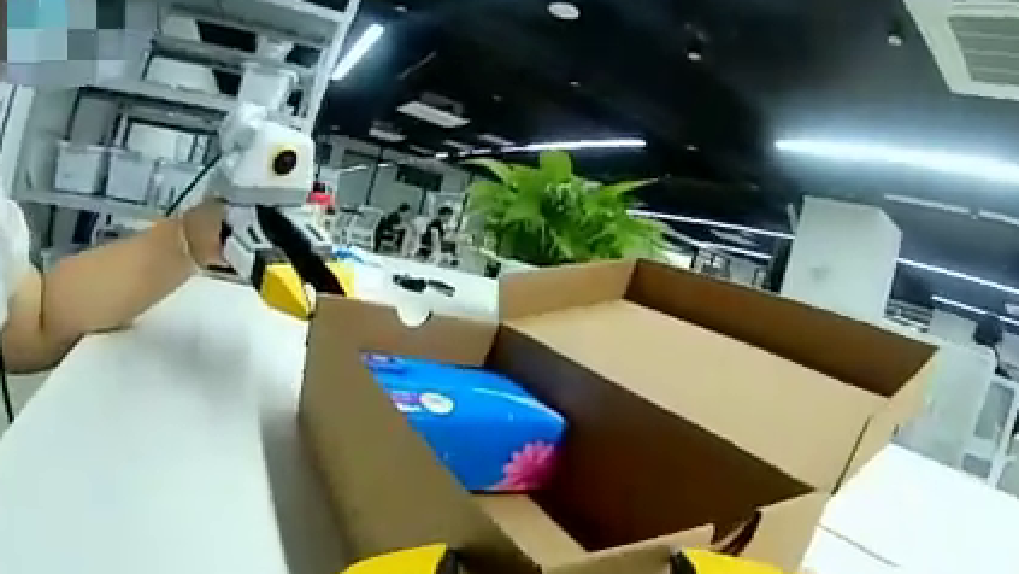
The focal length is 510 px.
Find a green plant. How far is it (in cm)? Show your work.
Pixel: (543, 213)
Edges: (481, 215), (632, 200)
Apparent size = √((632 - 481)² + (215 - 200)²) = 152 px
Real size ≈ 27.1 cm
Depth = focal length × real size / apparent size = 510 × 27.1 / 152 = 90.9 cm
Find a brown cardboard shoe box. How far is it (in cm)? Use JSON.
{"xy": [721, 401], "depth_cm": 28.5}
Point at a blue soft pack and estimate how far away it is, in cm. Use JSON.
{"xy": [485, 425], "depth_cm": 29.2}
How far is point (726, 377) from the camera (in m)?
0.32
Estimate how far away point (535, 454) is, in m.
0.31
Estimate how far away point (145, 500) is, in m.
0.18
